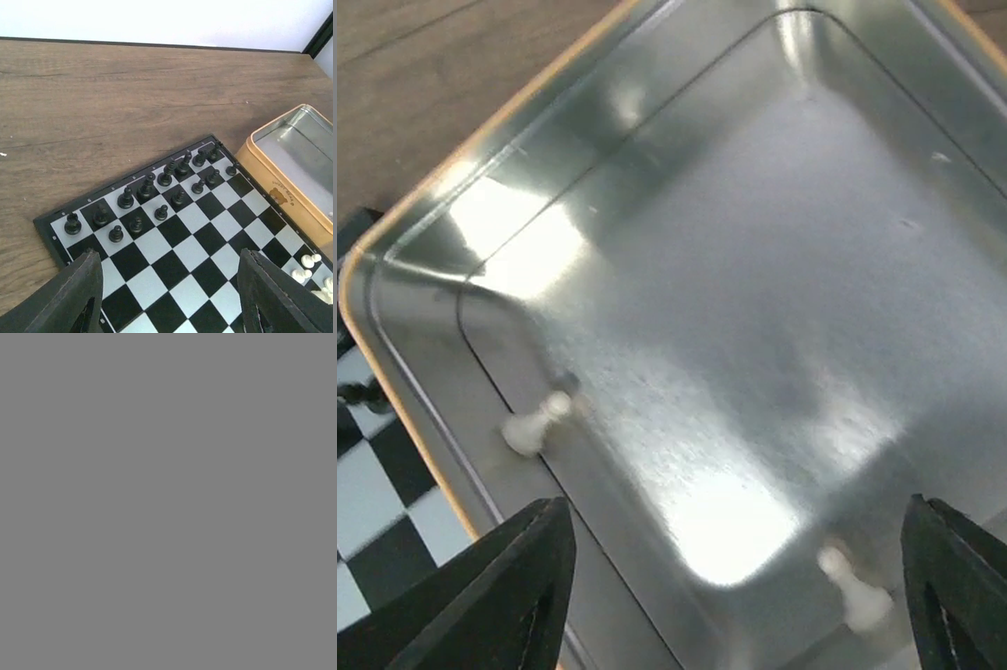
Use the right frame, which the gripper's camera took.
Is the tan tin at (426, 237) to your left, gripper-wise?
Yes

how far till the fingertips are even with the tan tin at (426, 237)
0.095 metres

